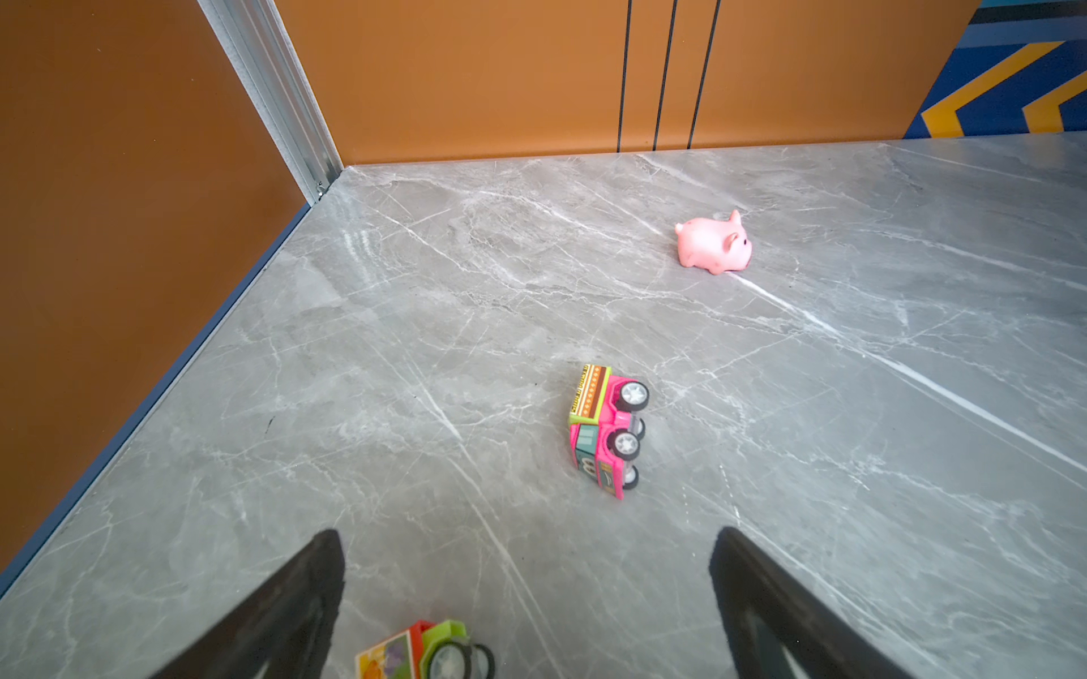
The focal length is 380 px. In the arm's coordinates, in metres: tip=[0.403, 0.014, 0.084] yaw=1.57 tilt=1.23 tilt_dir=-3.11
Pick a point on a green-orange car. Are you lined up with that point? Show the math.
Green-orange car: pixel (424, 653)
Spot straight below the gripper: (541, 612)
Error right in the picture ≈ -0.035 m
Error up in the picture ≈ -0.013 m
Picture right, in the arm's axes = (cos(yaw), sin(yaw)) = (cos(1.57), sin(1.57)) = (0.001, 1.000)
Picture up, in the arm's axes = (-sin(yaw), cos(yaw)) = (-1.000, 0.001)
Move = error right · picture right + error up · picture up = -0.035 · (0.001, 1.000) + (-0.013) · (-1.000, 0.001) = (0.013, -0.035) m
New position = tip + move = (0.403, 0.014) + (0.013, -0.035) = (0.416, -0.021) m
Distance to move = √(0.013² + (-0.035)²) = 0.037 m
Lined up (within 0.02 m)? 0.037 ≥ 0.02, so no
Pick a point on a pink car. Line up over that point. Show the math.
Pink car: pixel (608, 429)
Spot straight below the gripper: (541, 612)
Error right in the picture ≈ 0.031 m
Error up in the picture ≈ 0.055 m
Picture right, in the arm's axes = (cos(yaw), sin(yaw)) = (cos(1.57), sin(1.57)) = (0.001, 1.000)
Picture up, in the arm's axes = (-sin(yaw), cos(yaw)) = (-1.000, 0.001)
Move = error right · picture right + error up · picture up = 0.031 · (0.001, 1.000) + 0.055 · (-1.000, 0.001) = (-0.055, 0.031) m
New position = tip + move = (0.403, 0.014) + (-0.055, 0.031) = (0.348, 0.045) m
Distance to move = √((-0.055)² + 0.031²) = 0.063 m
Already lined up (within 0.02 m)? 0.063 ≥ 0.02, so no
